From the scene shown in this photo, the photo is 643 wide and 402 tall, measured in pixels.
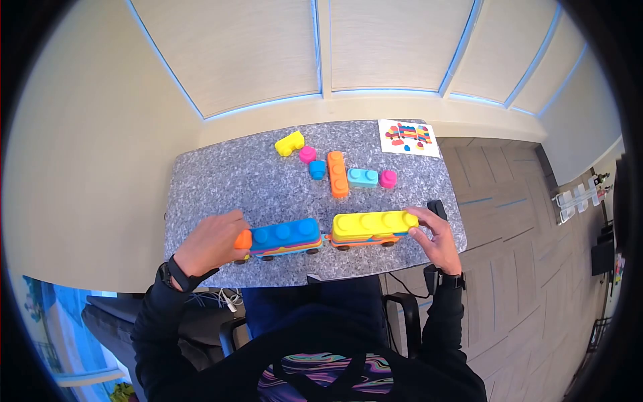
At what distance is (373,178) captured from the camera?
55.2cm

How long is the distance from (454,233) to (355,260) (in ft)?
1.070

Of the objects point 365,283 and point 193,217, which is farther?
point 365,283

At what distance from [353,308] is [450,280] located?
0.993 ft

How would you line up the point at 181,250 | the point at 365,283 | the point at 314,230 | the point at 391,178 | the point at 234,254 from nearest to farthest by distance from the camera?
the point at 181,250, the point at 234,254, the point at 314,230, the point at 391,178, the point at 365,283

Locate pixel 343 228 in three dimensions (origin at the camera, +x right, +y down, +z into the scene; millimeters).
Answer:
(51, 42, 390)

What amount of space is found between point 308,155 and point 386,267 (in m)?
0.383

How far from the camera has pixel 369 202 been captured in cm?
57.5

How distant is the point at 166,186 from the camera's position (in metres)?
0.804

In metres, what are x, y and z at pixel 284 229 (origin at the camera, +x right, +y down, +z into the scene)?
(-0.062, 0.045, 0.393)

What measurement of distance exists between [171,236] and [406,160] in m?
0.835

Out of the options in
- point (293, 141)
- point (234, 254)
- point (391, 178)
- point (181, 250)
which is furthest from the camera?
point (293, 141)

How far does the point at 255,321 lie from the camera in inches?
22.06

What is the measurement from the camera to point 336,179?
55.8 centimetres

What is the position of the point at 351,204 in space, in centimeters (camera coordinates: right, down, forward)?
(9.8, -0.6, 57.6)

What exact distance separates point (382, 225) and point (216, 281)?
0.482m

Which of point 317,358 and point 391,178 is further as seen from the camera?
point 391,178

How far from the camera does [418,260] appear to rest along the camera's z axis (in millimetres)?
517

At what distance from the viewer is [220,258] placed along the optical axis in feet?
1.009

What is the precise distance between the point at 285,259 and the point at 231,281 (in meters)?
0.176

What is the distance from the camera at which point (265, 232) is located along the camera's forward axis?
0.393 m

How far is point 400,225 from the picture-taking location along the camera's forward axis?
1.277ft

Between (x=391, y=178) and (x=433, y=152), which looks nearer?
(x=391, y=178)
